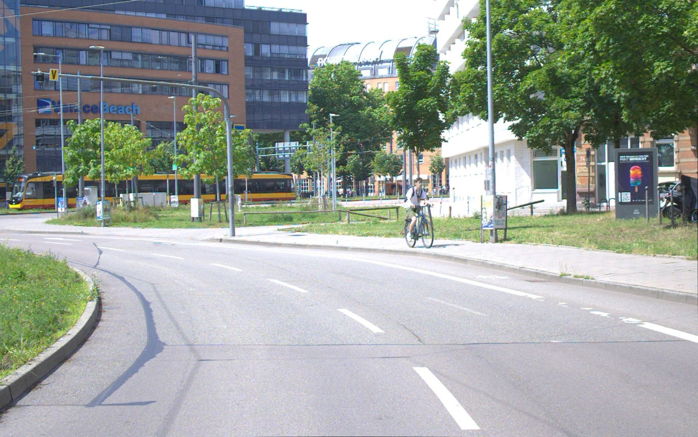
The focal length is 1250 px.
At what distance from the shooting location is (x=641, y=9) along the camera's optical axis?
98.1 feet

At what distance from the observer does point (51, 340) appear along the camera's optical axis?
39.5 ft

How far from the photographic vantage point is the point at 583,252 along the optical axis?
93.3 ft

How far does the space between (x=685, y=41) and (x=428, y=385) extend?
71.3 ft

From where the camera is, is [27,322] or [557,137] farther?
[557,137]

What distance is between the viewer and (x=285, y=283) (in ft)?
74.2

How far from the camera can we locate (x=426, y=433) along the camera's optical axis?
829cm

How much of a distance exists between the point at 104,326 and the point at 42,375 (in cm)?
490

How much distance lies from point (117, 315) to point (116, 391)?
21.5 ft

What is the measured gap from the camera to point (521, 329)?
593 inches

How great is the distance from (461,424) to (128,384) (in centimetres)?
322

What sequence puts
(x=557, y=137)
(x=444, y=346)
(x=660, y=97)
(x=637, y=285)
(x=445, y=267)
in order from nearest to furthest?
(x=444, y=346)
(x=637, y=285)
(x=445, y=267)
(x=660, y=97)
(x=557, y=137)

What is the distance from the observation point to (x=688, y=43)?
114 feet

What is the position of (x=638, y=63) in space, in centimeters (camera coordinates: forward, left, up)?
(3153, -740, 377)

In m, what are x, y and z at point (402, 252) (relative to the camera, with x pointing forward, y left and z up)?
(32.41, -1.45, -0.99)

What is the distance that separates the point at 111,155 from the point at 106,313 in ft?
190

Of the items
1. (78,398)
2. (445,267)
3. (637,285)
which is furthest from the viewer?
(445,267)

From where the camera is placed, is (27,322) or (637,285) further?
(637,285)

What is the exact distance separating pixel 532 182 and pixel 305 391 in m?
59.6

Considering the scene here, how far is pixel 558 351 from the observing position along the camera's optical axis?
1289cm

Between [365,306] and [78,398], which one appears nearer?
[78,398]

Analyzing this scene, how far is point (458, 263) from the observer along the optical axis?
28.8 meters

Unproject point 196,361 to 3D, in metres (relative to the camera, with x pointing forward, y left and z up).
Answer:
(12.04, 1.46, -1.41)
